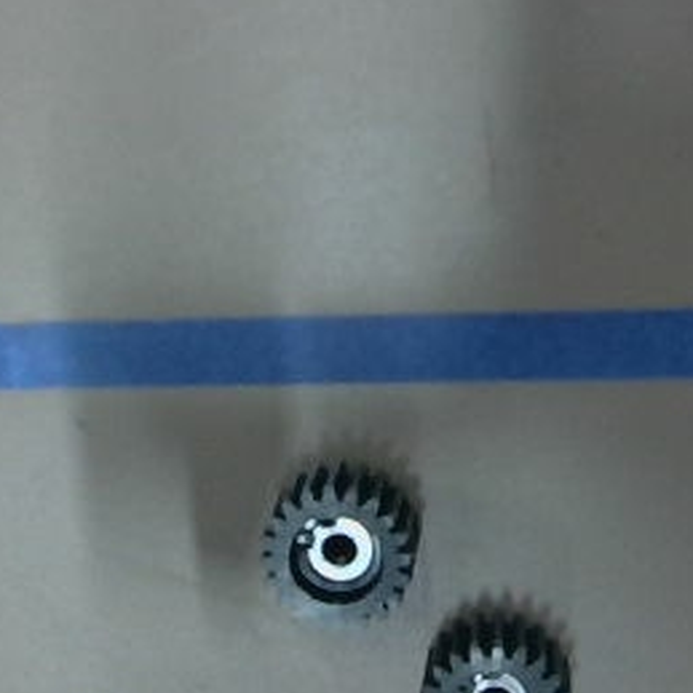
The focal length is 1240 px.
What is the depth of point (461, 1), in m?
0.165
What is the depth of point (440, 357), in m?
0.175
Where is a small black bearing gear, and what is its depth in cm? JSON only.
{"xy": [341, 547], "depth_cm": 17.6}
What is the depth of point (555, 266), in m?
0.170
